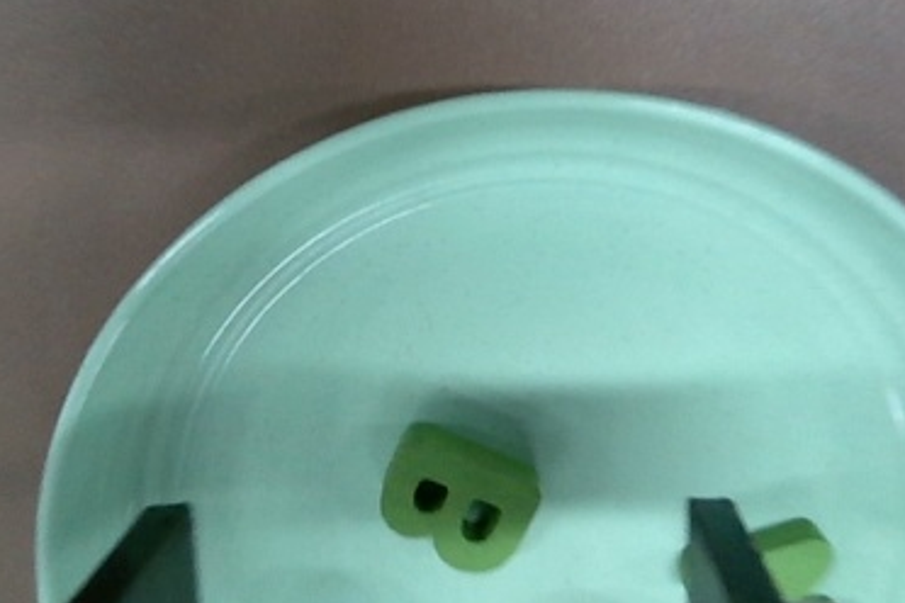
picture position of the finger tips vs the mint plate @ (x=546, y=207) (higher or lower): lower
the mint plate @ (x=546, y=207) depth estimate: 7 inches
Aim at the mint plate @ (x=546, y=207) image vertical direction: up
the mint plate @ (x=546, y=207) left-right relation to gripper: right
